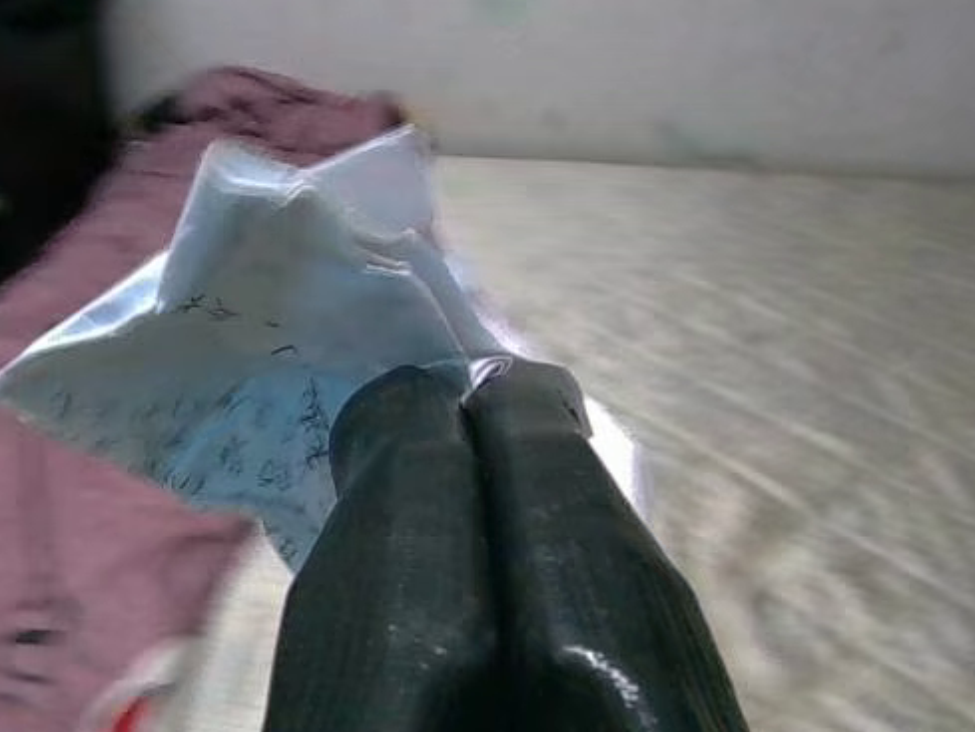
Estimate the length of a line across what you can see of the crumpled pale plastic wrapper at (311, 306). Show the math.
Physical size: about 5.6 cm
Opposite edges: (143, 478), (430, 186)
Size in pixels = sqrt((430 - 143)^2 + (478 - 186)^2) = 409 px
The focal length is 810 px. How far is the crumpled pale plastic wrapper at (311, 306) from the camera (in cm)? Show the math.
Distance = focal length * physical size / size in pixels = 810 * 5.6 / 409 = 11.1 cm
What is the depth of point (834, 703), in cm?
50.2
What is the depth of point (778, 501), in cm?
65.2
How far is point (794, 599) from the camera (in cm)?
57.0
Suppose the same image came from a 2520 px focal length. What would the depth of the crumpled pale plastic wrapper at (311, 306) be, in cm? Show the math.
Distance = focal length * physical size / size in pixels = 2520 * 5.6 / 409 = 34.5 cm
